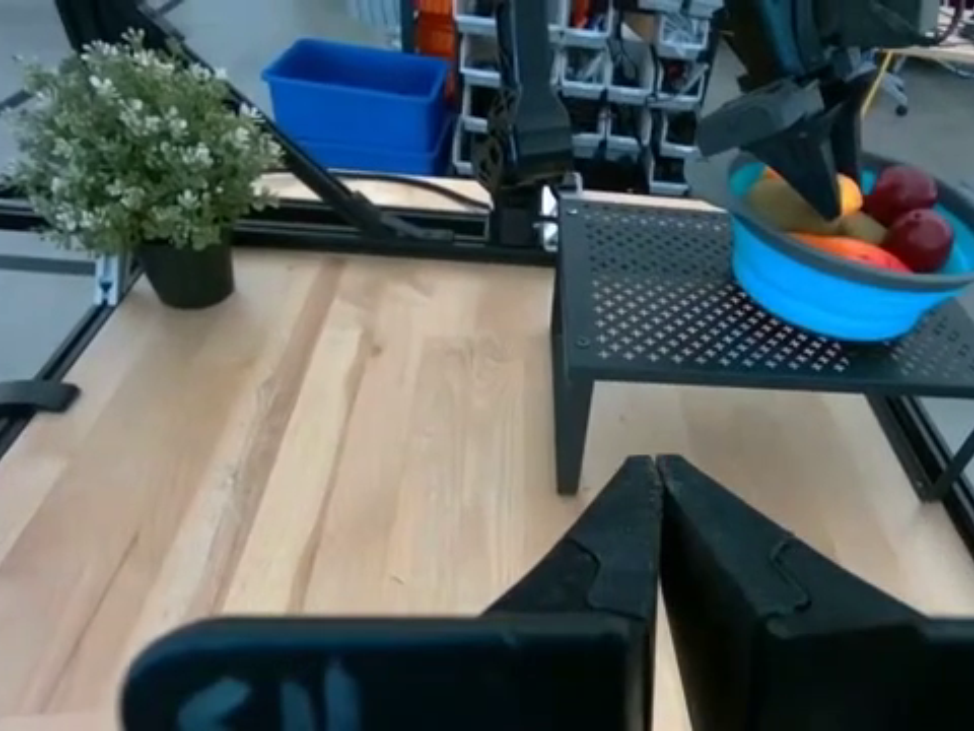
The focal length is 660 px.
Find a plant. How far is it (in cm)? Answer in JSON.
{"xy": [138, 141], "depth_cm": 47.1}
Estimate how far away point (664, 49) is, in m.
2.124
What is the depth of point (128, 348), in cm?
56.0
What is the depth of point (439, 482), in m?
0.497
